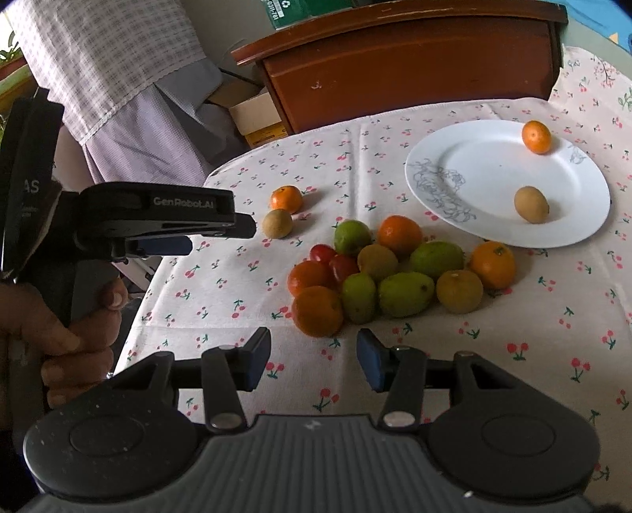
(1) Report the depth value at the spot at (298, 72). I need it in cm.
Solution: 35.5 cm.
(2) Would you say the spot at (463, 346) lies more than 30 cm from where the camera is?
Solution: No.
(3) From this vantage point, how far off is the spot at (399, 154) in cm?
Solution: 30.4 cm.
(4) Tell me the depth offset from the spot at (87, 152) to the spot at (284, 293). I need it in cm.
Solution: -26.7 cm.
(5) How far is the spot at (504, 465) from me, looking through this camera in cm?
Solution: 3.7 cm.
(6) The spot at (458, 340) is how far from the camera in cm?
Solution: 15.4 cm.
